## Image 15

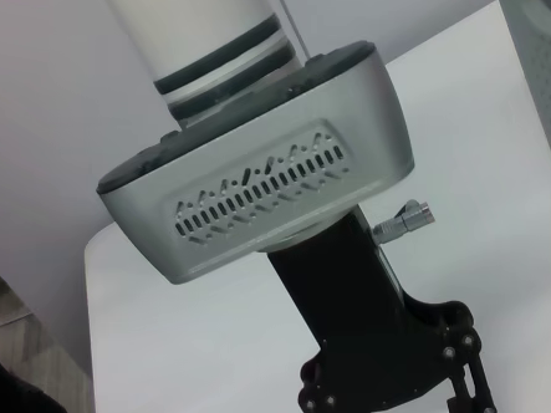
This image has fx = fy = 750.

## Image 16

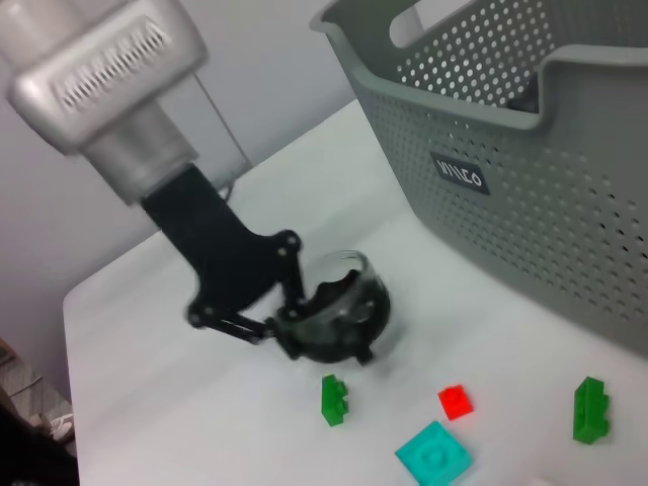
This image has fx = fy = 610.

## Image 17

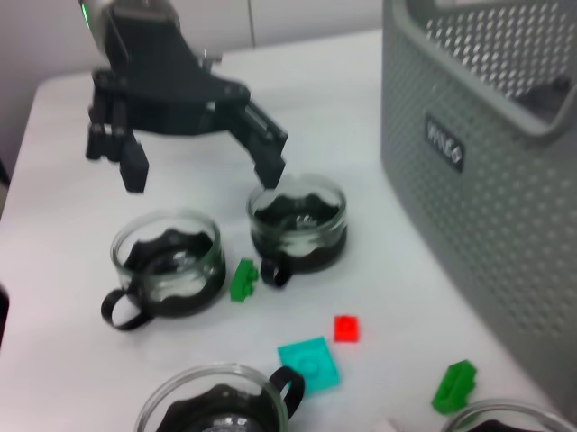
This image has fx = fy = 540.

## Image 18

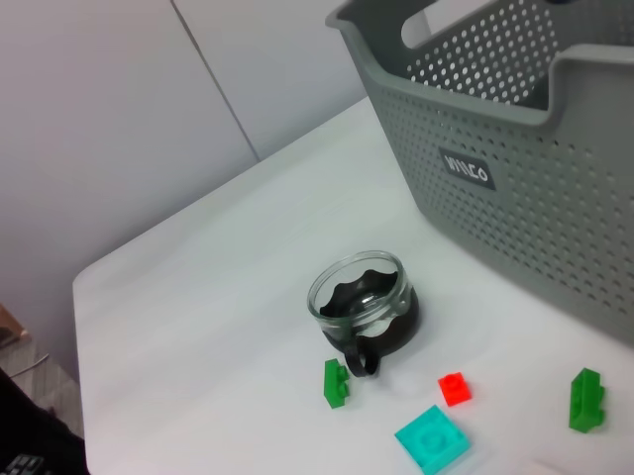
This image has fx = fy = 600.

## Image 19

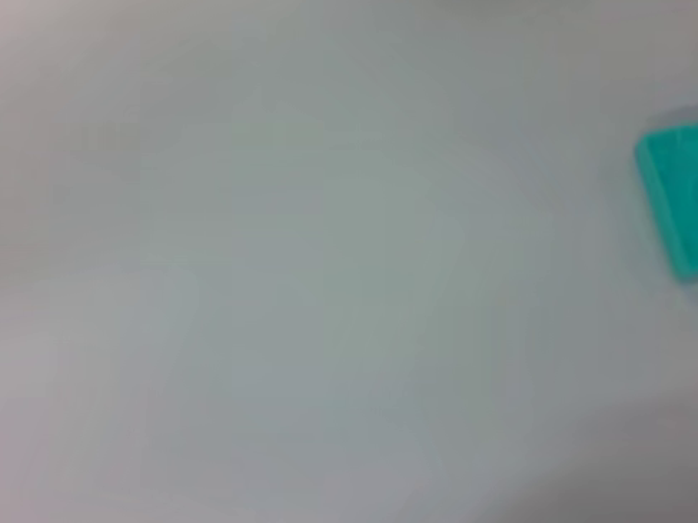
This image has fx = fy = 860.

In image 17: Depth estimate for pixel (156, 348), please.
Depth: 37.2 cm.
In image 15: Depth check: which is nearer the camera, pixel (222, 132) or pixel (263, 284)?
Pixel (222, 132) is nearer.
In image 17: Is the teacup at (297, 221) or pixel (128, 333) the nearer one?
Closer: pixel (128, 333)
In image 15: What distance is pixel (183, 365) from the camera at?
It's roughly 55.7 cm from the lens.
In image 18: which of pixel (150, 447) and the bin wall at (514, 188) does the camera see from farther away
Pixel (150, 447) is the more distant one.
